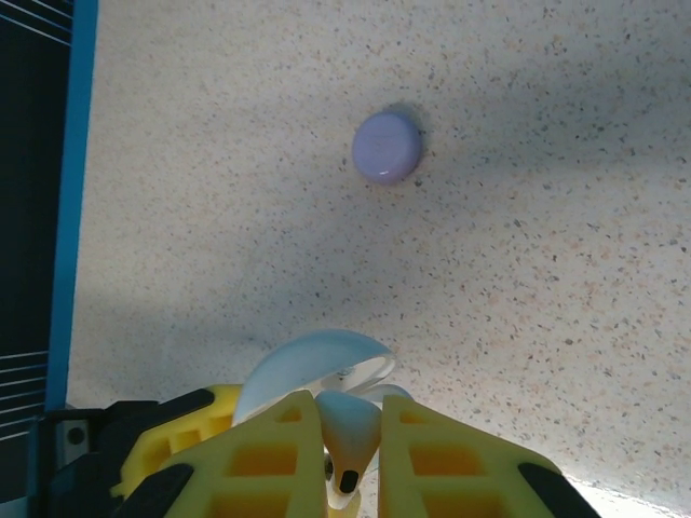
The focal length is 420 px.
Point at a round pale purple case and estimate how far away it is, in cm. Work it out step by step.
Pixel: (387, 142)
Edge pixels: (361, 173), (412, 122)
Size in pixels = sqrt((412 - 361)^2 + (173 - 122)^2) = 72 px
True size ≈ 4.8 cm
Depth = focal length * true size / size in pixels = 420 * 4.8 / 72 = 28.0 cm
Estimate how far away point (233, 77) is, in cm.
39.2
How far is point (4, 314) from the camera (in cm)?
54.5
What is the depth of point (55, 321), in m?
0.58
